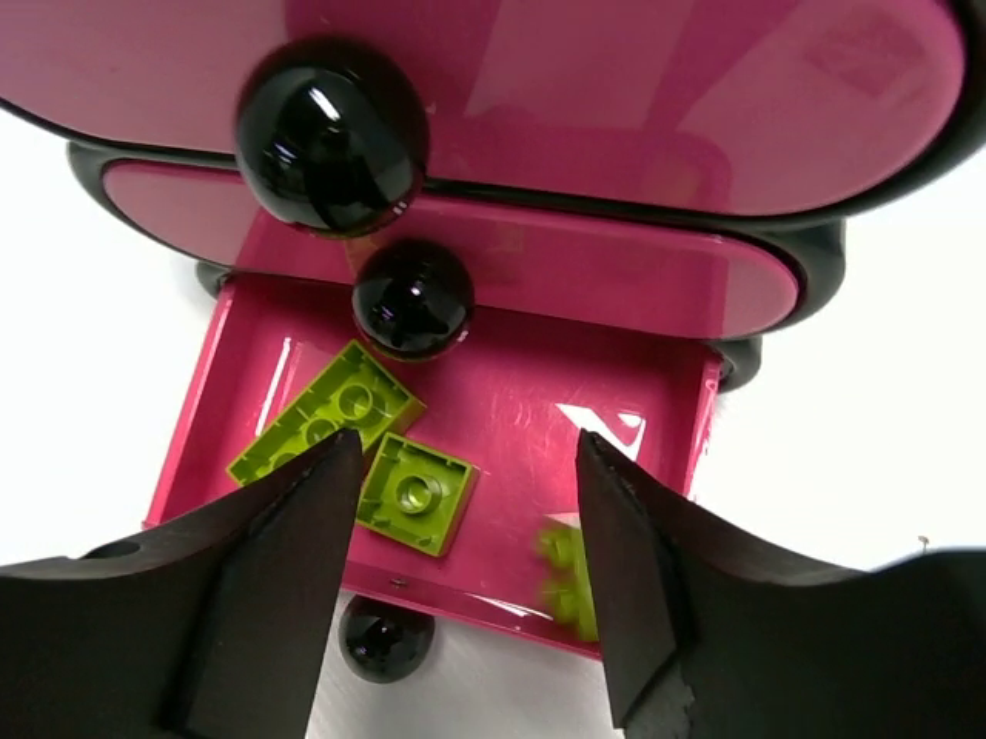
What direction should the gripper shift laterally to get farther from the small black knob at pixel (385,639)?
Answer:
right
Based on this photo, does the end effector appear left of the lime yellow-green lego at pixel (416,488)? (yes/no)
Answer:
no
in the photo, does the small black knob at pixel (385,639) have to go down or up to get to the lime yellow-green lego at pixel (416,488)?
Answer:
up
